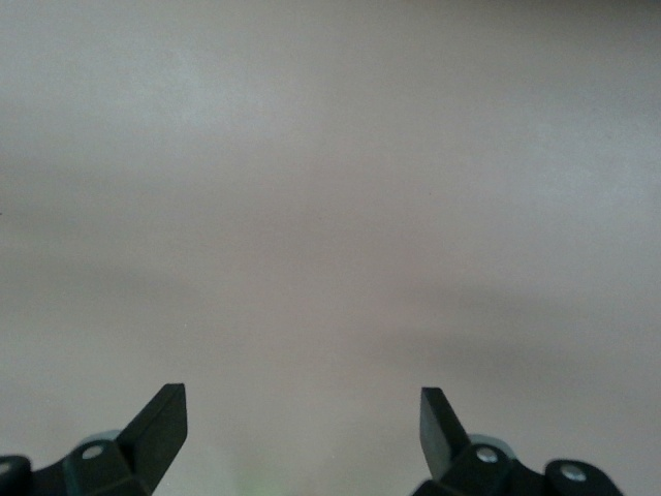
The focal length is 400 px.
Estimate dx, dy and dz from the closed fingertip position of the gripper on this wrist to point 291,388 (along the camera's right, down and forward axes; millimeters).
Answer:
(-52, 151, 445)

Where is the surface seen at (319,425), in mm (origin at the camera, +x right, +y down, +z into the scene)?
(-21, 272, 618)

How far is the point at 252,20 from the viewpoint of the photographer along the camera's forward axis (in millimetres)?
520

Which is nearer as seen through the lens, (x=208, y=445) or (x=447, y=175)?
(x=447, y=175)

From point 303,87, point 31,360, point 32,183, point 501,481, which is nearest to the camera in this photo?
point 501,481

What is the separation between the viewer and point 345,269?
57.2 centimetres

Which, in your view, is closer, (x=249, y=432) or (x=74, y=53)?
(x=74, y=53)

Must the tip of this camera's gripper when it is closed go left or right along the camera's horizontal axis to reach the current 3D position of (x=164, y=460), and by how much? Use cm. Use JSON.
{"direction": "left", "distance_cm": 4.4}

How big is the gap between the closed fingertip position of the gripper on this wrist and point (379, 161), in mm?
427

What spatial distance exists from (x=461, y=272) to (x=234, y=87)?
402 mm

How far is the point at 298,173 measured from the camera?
552 mm

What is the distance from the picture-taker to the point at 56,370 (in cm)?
62.3

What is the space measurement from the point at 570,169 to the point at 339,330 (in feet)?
1.274

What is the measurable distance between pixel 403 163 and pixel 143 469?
0.487 m

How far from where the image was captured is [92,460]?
10.4 centimetres

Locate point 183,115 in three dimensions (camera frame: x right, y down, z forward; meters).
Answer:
(-0.205, -0.184, 0.545)

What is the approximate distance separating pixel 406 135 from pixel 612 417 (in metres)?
0.518

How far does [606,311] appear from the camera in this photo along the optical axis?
565mm

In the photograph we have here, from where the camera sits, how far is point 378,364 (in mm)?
595

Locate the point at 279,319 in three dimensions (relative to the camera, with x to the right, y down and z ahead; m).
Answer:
(-0.079, 0.104, 0.591)

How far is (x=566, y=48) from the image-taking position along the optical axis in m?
0.508

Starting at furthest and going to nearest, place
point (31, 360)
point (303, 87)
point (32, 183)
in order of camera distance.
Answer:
point (31, 360), point (32, 183), point (303, 87)

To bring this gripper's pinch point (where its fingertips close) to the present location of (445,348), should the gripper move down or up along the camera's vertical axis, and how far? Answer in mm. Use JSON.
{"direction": "down", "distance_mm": 86}

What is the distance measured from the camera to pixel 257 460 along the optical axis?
0.634m

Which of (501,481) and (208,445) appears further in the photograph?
(208,445)

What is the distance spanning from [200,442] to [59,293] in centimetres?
31.8

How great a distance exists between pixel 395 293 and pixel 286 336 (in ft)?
0.565
